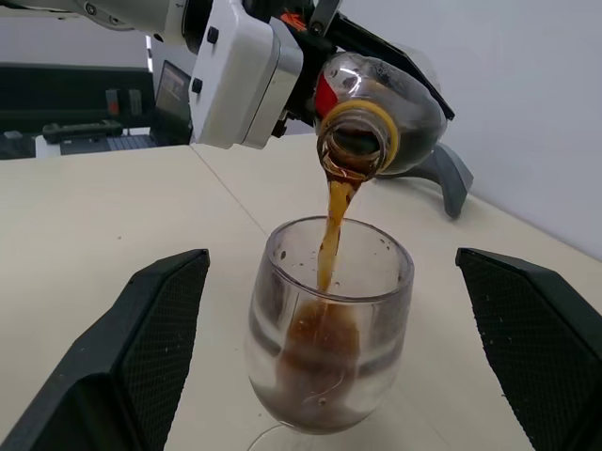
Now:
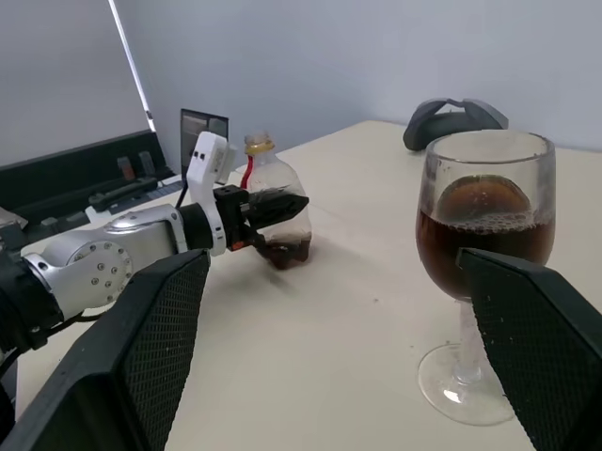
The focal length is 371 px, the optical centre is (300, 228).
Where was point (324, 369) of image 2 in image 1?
hidden
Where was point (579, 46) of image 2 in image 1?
[564, 127]
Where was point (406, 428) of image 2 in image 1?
out of view
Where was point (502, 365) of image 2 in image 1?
on the gripper
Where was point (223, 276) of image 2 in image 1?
[116, 259]
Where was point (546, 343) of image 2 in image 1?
on the gripper
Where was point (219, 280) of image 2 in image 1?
[110, 262]
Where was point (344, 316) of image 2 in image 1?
[214, 343]
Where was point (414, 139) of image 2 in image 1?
hidden
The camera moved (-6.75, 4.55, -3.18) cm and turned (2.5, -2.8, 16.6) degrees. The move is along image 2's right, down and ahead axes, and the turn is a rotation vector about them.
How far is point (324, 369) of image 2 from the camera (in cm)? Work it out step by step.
Match in image 1: hidden, so can't triangulate
Depth: about 29.6 cm
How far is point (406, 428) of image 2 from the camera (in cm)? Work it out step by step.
Match in image 1: out of view, so can't triangulate
Depth: about 24.4 cm
